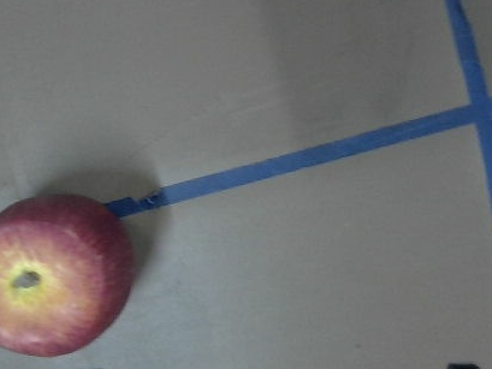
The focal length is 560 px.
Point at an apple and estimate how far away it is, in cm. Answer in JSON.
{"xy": [48, 274], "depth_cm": 24.3}
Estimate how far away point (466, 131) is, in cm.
29.0
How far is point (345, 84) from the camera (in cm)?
28.8
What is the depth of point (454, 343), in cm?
30.7
